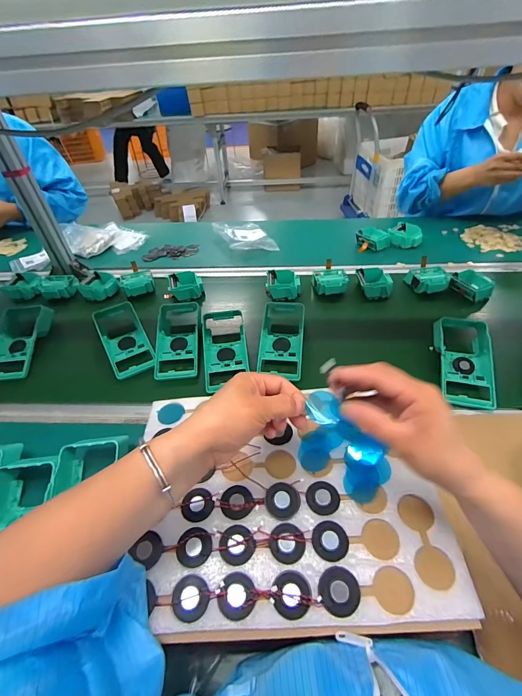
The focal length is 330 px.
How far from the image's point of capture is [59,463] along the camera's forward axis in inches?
18.07

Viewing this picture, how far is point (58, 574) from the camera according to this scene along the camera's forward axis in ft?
0.78

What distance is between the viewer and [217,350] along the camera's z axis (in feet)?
2.12

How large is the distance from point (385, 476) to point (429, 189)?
100.7 cm

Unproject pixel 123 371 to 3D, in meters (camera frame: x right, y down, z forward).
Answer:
(-0.265, 0.046, 0.637)

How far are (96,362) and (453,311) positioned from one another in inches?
32.58

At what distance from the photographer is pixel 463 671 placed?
24.6 cm

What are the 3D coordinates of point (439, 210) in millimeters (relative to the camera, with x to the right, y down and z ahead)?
(611, -469, 1132)

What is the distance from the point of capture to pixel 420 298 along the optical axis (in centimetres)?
80.1

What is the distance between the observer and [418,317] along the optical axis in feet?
2.65

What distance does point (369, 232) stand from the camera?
3.160 feet

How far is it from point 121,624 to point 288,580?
0.469 ft

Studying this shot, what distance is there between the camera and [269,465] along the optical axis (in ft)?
1.21

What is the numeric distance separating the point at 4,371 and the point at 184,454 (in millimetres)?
613

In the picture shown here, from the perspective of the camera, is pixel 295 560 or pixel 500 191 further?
pixel 500 191

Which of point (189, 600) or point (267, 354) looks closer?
point (189, 600)

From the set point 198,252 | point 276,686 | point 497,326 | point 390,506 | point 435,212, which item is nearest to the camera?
point 276,686

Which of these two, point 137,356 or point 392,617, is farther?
point 137,356

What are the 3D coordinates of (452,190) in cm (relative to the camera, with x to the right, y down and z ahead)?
(58.8, -48.3, 101.6)

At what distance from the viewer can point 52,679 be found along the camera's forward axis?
0.21 metres

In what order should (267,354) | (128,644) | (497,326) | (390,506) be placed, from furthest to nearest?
(497,326), (267,354), (390,506), (128,644)

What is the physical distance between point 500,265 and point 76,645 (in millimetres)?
1053

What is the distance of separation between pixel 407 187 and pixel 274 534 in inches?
44.49
